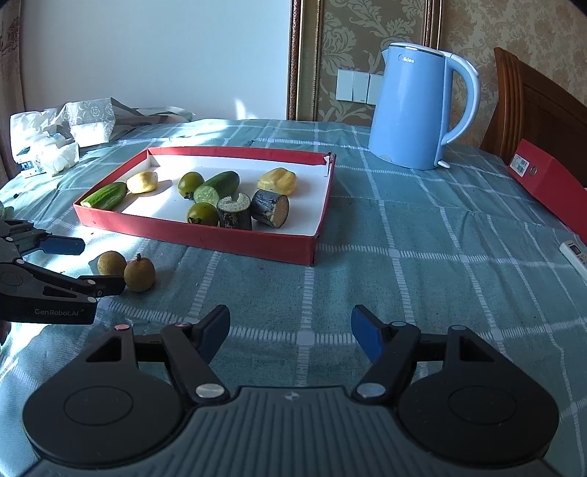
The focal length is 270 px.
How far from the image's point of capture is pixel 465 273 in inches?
9.93

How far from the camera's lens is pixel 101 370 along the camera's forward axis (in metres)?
0.054

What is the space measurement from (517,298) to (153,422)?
0.330 m

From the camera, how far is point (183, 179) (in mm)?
318

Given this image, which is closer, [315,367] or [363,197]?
[315,367]

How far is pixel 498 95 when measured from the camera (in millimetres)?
616

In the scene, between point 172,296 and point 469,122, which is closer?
point 172,296

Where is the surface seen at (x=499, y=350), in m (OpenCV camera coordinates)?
(0.183, 0.093, 0.176)

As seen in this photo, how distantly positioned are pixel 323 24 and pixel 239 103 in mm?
358

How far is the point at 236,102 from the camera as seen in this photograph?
2.489ft

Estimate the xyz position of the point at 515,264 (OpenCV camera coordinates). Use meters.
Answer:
(0.285, 0.026, 0.263)

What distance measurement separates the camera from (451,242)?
290 millimetres

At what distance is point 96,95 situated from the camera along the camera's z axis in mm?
711

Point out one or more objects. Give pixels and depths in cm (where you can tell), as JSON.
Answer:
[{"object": "wooden chair", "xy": [539, 106]}, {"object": "white remote", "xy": [572, 252]}, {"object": "red box", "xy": [542, 180]}, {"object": "tray", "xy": [256, 243], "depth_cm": 24.6}]

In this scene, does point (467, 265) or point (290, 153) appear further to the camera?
point (290, 153)

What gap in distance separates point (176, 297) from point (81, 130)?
63.4 centimetres

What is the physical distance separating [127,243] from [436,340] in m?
0.303

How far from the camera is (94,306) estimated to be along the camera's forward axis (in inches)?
5.79
